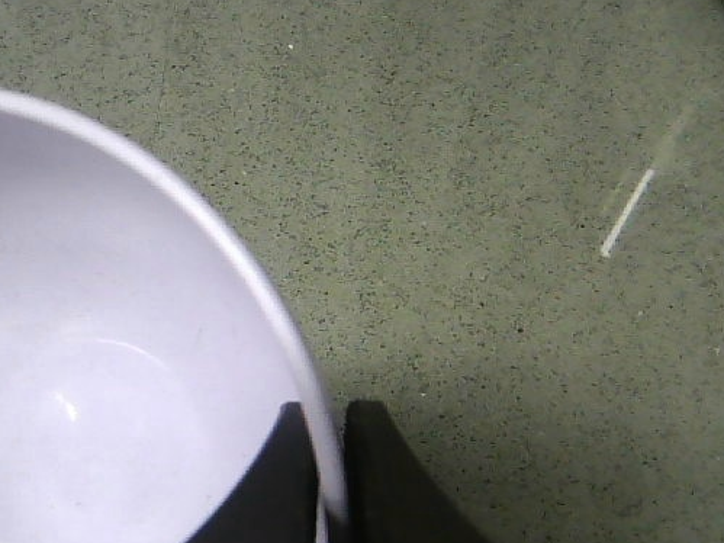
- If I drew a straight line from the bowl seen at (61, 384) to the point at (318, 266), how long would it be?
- Close to 28.7 centimetres.
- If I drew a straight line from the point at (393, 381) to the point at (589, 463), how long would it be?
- Close to 11.3 centimetres.
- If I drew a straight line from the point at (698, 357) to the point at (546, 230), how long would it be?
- Close to 11.5 centimetres.
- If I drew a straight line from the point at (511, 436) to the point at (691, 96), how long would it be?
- Close to 29.1 centimetres.
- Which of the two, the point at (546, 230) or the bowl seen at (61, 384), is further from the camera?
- That would be the point at (546, 230).
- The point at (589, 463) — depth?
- Looks like 39.5 centimetres.
